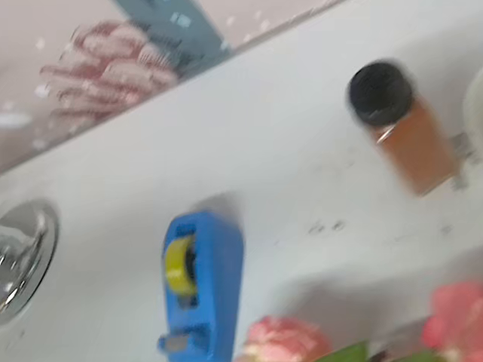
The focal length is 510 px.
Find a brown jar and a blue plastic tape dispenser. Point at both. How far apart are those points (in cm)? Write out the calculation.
Brown jar: at (398, 118), depth ≈ 32.8 cm
Blue plastic tape dispenser: at (203, 238), depth ≈ 43.4 cm
Difference in the image plane ≈ 16.2 cm
Depth difference = 43.4 - 32.8 = 10.6 cm
Straight-line distance = √(difference in the image plane² + depth difference²) = √(16.2² + 10.6²) = 19.4 cm
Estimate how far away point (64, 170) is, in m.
0.714
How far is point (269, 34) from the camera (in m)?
0.623
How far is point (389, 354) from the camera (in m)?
0.349
